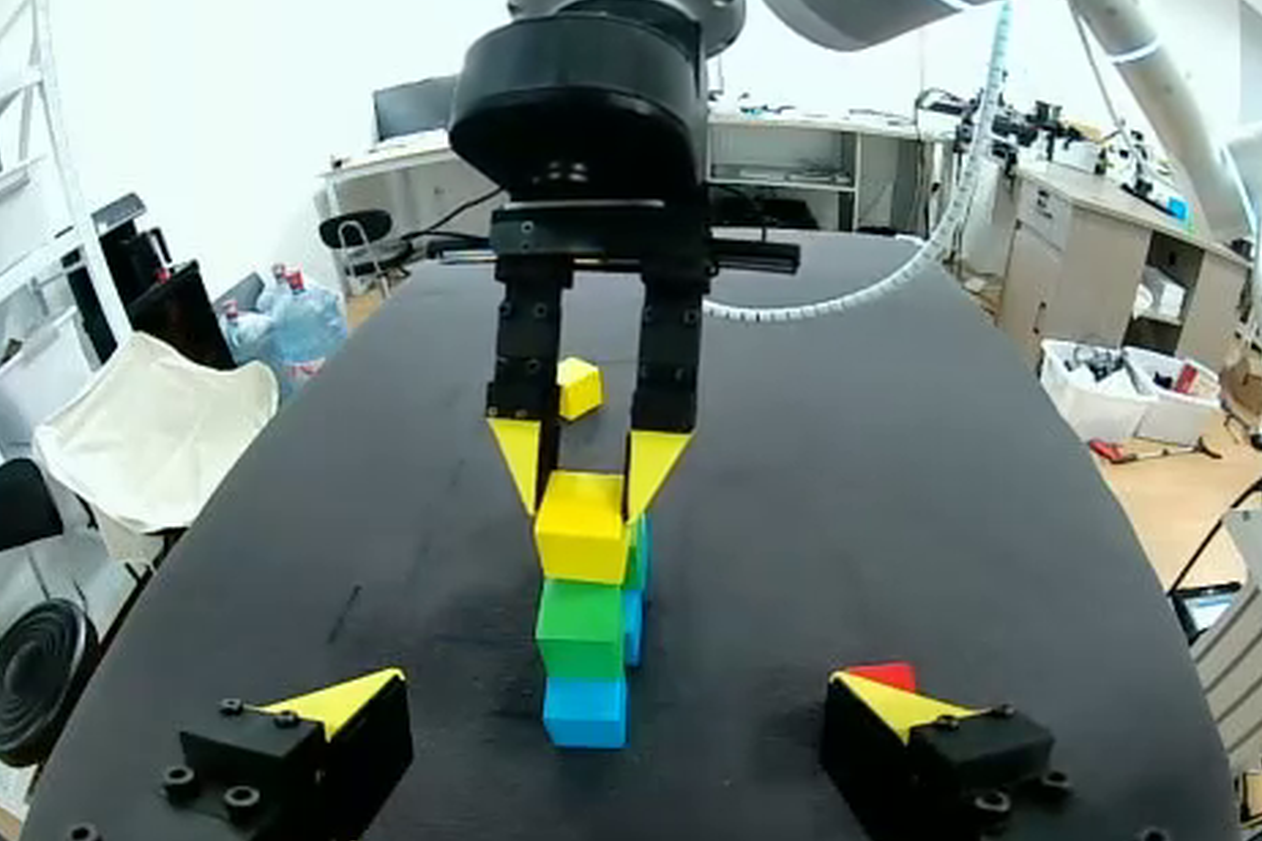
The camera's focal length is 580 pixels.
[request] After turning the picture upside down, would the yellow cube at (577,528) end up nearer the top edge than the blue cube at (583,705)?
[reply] No
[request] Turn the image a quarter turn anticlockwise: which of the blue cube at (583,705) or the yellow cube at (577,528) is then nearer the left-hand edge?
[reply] The yellow cube
